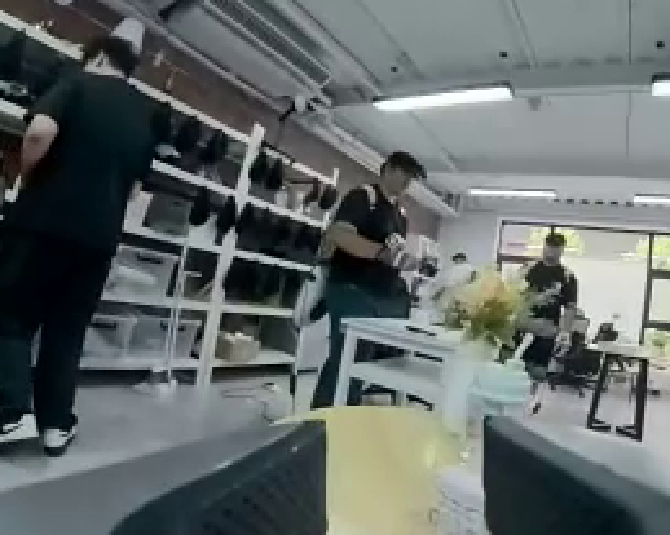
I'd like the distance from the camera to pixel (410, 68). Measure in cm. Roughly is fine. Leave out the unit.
315
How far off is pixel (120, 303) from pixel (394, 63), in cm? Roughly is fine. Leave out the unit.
290
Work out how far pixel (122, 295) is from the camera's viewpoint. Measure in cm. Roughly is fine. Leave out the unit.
230
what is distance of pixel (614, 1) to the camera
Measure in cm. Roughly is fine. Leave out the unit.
167
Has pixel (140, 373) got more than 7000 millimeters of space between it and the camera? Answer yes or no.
No
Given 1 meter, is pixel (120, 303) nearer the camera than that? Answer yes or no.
No
